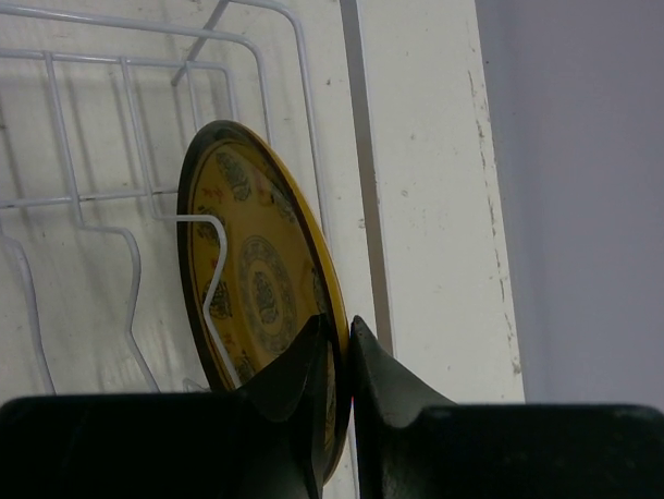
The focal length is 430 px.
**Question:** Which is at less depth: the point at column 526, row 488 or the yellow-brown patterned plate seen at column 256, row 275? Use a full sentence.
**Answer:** Looking at the point at column 526, row 488 and the yellow-brown patterned plate seen at column 256, row 275, the camera sits closer to the point at column 526, row 488.

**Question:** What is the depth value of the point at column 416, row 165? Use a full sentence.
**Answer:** Along the camera's viewing axis, the point at column 416, row 165 is 33.3 centimetres out.

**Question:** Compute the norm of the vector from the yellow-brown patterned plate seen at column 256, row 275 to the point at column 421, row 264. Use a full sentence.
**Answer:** The real-world distance between the yellow-brown patterned plate seen at column 256, row 275 and the point at column 421, row 264 is approximately 19.3 centimetres.

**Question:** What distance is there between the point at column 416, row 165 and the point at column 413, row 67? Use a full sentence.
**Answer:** The point at column 416, row 165 and the point at column 413, row 67 are 7.4 centimetres apart.

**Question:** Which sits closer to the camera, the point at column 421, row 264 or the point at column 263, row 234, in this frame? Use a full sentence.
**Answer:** Checking the point at column 421, row 264 against the point at column 263, row 234, the one with less depth is the point at column 263, row 234.

